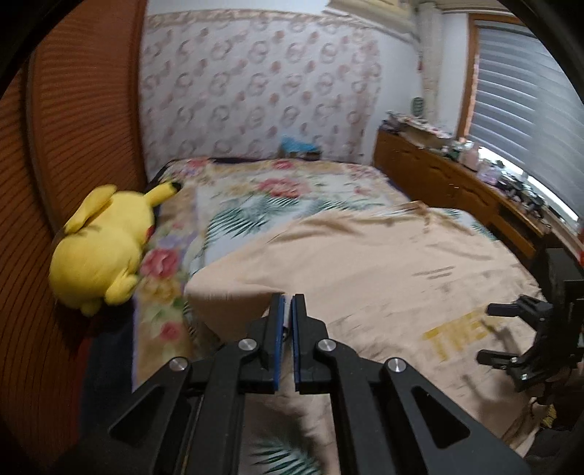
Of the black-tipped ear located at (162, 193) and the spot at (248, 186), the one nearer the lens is the black-tipped ear located at (162, 193).
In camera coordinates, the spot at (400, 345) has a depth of 19 cm.
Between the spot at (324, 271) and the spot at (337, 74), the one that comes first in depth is the spot at (324, 271).
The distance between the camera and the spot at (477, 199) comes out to 110 cm.
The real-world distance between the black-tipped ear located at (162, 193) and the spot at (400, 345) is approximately 72 cm.
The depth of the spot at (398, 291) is 26 cm.
